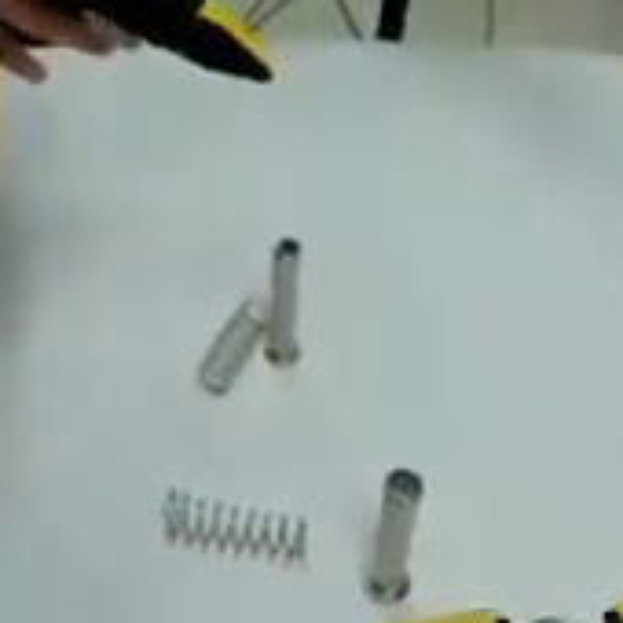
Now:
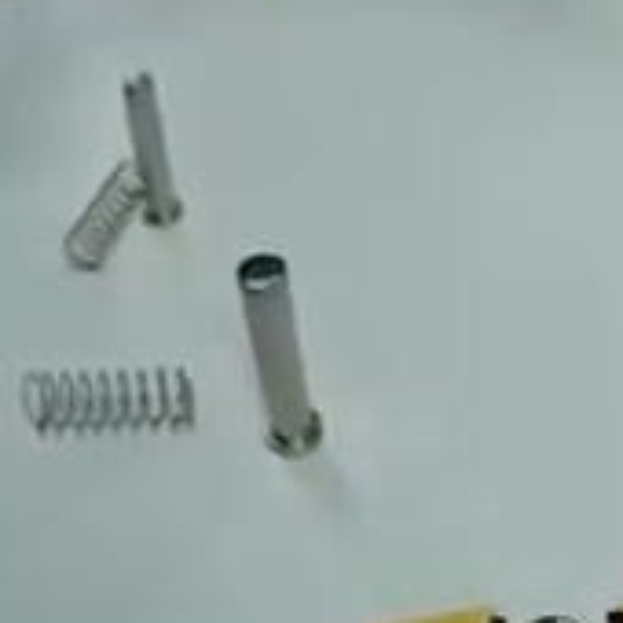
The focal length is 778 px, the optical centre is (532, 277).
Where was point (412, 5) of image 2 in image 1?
[513, 165]
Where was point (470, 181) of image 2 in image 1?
[548, 377]
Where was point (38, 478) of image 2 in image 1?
[156, 578]
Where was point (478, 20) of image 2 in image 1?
[570, 195]
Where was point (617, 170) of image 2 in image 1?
out of view
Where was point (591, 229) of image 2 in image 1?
out of view
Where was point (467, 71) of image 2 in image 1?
[555, 255]
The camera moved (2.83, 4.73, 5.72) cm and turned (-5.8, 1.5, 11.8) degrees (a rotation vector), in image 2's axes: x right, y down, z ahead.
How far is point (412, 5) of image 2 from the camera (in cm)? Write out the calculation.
In image 1: (513, 165)
Lens distortion: too large to triangulate
Depth ≈ 46.6 cm
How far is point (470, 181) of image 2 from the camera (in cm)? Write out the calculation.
In image 1: (548, 377)
Lens distortion: small
Without the rotation = (548, 377) rotated by (5.8, -1.5, -11.8) degrees = (540, 295)
Shift in y = 295 - 181 = 114 px
Pixels from centre = 295 - 277 = 18 px
Depth = (focal length · move down - pixels from centre · move ahead) / shift = (778 · 4.73 - 18 · 5.72) / 114 = (3679.94 - 102.96) / 114 = 3576.98 / 114 = 31.4 cm
